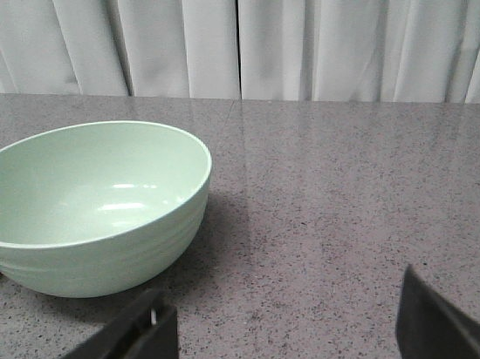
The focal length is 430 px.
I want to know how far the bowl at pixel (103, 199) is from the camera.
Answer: 44.7 cm
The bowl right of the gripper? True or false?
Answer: false
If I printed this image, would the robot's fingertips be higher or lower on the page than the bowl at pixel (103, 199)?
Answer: lower
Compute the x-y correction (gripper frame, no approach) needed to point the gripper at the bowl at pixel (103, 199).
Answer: left: 18.5 cm, down: 8.7 cm
